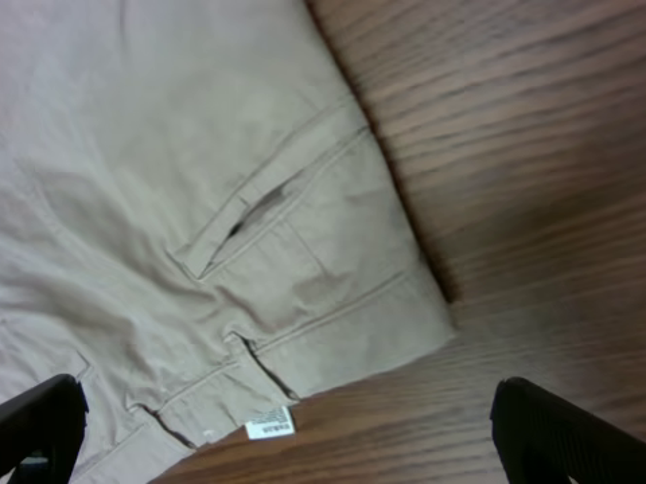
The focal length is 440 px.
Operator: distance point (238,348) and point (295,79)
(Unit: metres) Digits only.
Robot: 0.152
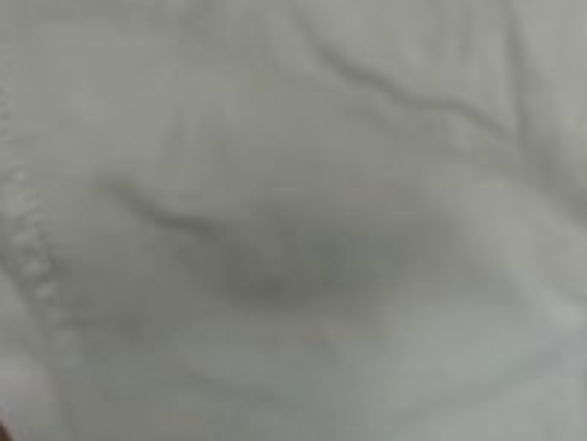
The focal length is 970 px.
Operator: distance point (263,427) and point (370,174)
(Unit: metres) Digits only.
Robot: 0.075
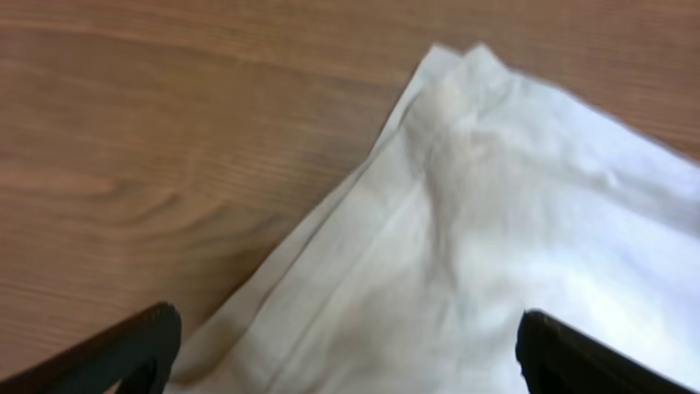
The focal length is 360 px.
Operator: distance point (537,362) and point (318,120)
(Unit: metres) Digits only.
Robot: 0.169
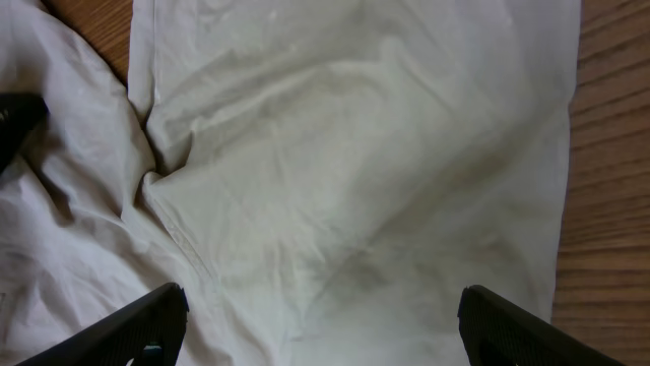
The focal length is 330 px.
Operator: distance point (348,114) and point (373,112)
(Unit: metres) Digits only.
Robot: 0.015
